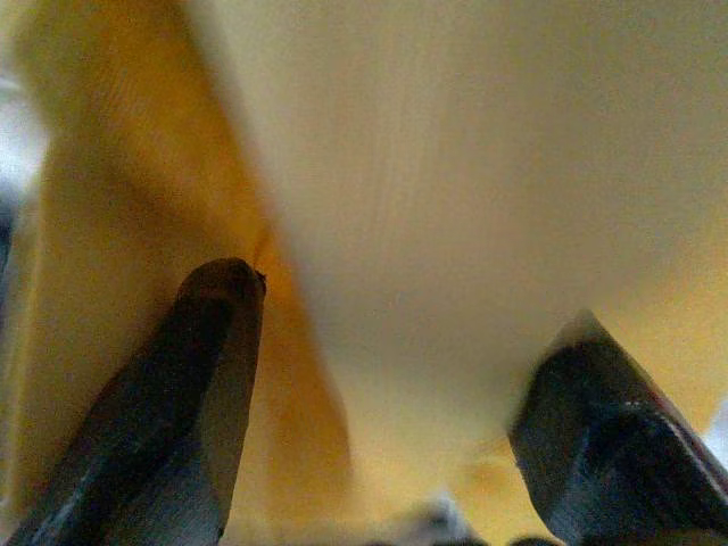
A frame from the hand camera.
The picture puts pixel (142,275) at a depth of 2.9 inches.
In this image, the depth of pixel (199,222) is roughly 3.2 inches.
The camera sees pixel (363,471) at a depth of 4.0 inches.
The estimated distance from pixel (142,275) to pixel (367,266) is 1.5 inches.
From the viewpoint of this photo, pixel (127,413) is 2.3 inches away.
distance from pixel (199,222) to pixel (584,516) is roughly 3.0 inches
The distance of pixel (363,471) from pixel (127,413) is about 2.4 inches.
